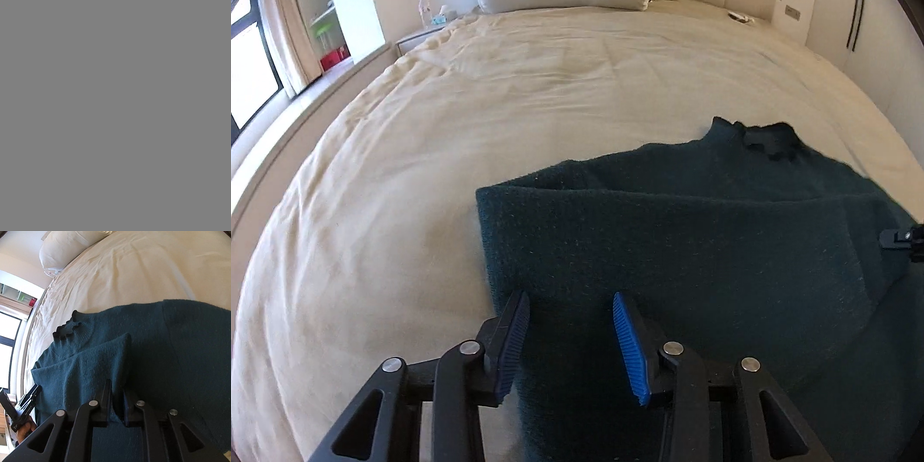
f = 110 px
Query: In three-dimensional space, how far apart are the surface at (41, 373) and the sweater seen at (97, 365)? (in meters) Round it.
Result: 0.22 meters
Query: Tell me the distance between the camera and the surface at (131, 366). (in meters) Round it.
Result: 0.12 meters
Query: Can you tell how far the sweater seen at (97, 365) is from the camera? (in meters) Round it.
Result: 0.14 meters
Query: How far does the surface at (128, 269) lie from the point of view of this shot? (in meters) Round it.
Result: 0.20 meters
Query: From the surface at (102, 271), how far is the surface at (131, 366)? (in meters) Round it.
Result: 0.28 meters
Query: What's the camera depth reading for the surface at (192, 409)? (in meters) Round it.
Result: 0.08 meters
